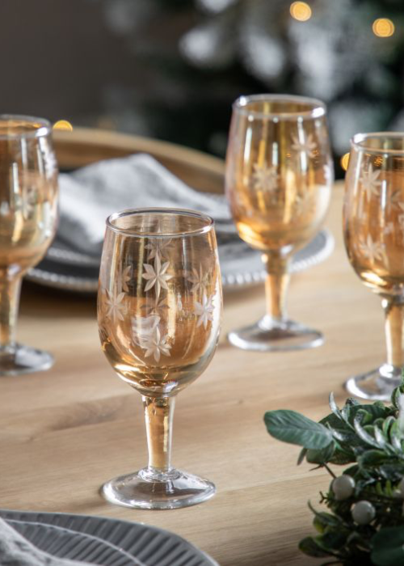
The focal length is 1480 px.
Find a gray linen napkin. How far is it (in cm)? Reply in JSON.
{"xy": [127, 194], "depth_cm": 119.0}
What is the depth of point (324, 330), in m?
1.04
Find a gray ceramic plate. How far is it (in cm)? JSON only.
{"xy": [230, 259], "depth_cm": 112.8}
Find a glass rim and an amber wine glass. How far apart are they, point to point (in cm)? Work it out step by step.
Glass rim: at (161, 212), depth ≈ 80.8 cm
Amber wine glass: at (158, 335), depth ≈ 77.3 cm
Difference across the image ≈ 6.6 cm
Depth difference = 80.8 - 77.3 = 3.5 cm
Total distance = √(difference across the image² + depth difference²) = √(6.6² + 3.5²) = 7.5 cm
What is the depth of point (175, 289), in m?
0.77
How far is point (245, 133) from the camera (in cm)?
102.6
